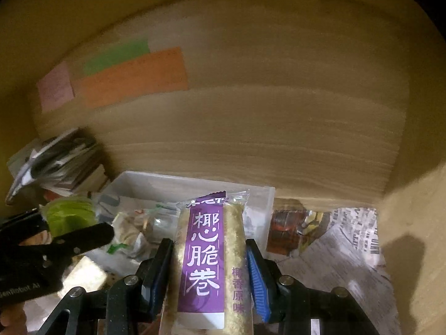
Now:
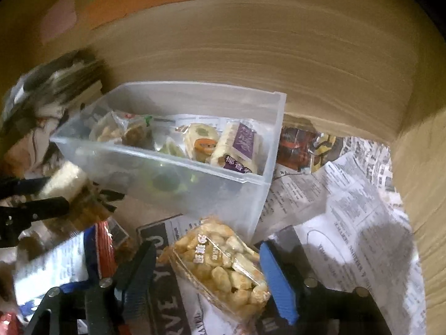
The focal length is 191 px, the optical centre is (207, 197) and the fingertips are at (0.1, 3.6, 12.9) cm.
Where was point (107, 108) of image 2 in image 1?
[113, 195]
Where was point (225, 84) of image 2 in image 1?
[222, 181]
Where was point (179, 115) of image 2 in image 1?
[180, 202]
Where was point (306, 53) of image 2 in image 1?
[293, 140]
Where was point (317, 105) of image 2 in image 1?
[305, 187]
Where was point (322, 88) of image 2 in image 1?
[309, 170]
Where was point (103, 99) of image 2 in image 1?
[108, 187]
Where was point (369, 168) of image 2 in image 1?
[355, 234]
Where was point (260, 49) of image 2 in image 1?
[251, 140]
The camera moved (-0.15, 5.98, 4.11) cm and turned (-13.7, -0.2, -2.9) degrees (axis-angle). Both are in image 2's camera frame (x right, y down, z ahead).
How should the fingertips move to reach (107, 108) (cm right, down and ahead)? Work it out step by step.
In image 1: (113, 195)
Lens distortion: too large to triangulate
Depth by eye: about 24.2 cm
Right of the camera: about -15.5 cm
Down from the camera: about -13.8 cm
From the fingertips = (right, down, depth) - fingertips = (-15.5, -13.8, 24.2) - (0.1, 3.6, 12.9) = (-15.6, -17.4, 11.3) cm
Would closing now pinch that exact spot? no
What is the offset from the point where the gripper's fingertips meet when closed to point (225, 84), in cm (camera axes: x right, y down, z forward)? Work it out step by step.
In image 1: (222, 181)
Lens distortion: too large to triangulate
Depth by eye: about 21.1 cm
Right of the camera: about 2.4 cm
Down from the camera: about -14.3 cm
From the fingertips = (right, down, depth) - fingertips = (2.4, -14.3, 21.1) - (0.1, 3.6, 12.9) = (2.3, -17.9, 8.2) cm
Would closing now pinch that exact spot? no
